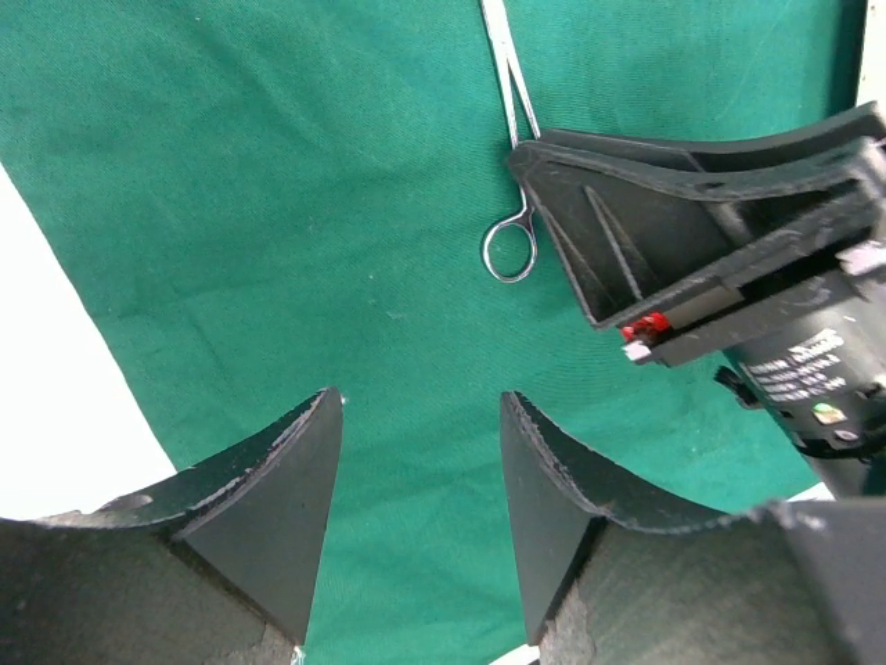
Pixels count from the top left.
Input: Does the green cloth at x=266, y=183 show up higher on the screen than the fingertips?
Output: Yep.
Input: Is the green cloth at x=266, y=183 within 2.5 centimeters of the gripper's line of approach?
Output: Nope
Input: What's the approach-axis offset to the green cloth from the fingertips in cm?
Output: 9.2 centimeters in the pointing direction.
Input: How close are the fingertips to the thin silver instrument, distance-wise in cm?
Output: 15.3 centimeters from the fingertips.
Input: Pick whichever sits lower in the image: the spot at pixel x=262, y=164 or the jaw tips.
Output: In the image, the jaw tips appear lower than the spot at pixel x=262, y=164.
